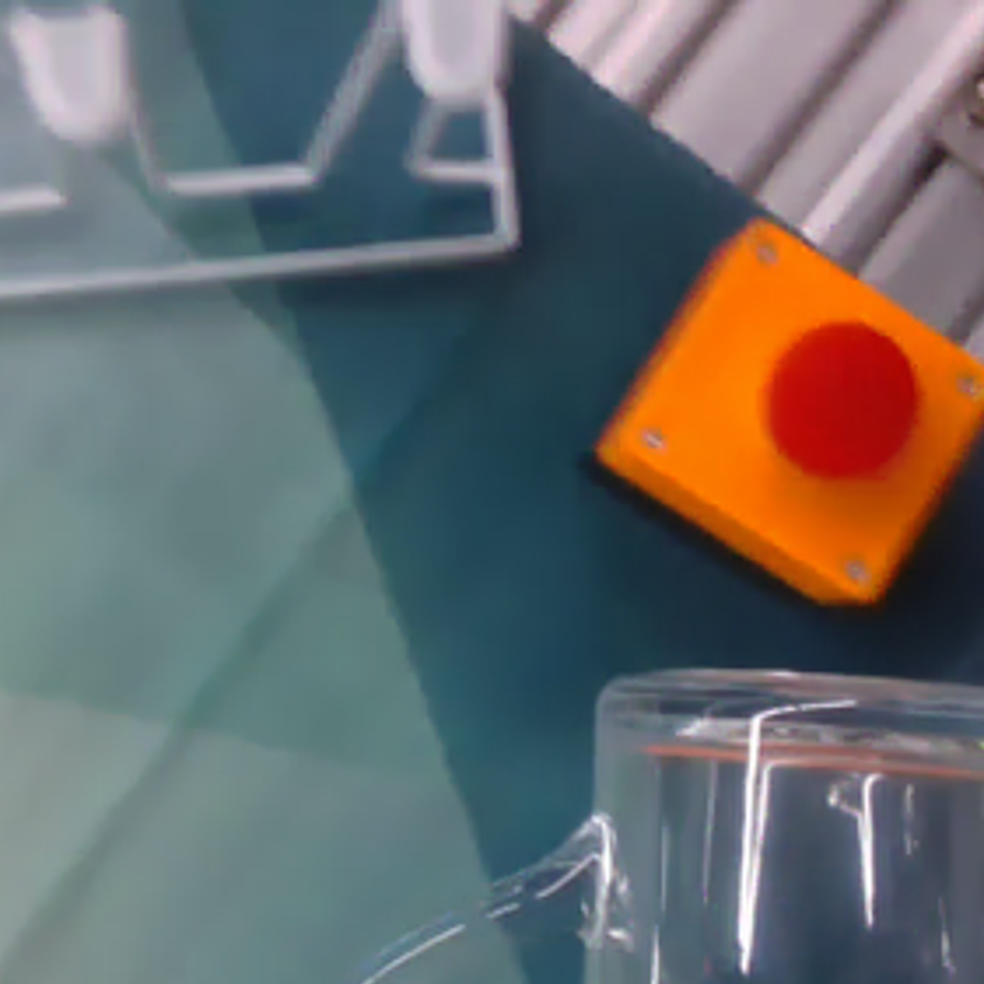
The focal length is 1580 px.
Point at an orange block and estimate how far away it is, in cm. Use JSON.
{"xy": [796, 411], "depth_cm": 44.1}
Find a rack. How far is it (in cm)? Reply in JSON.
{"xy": [75, 159], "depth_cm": 49.5}
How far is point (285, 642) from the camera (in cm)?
49.4
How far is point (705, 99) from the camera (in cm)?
50.2
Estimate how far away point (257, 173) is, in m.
0.497
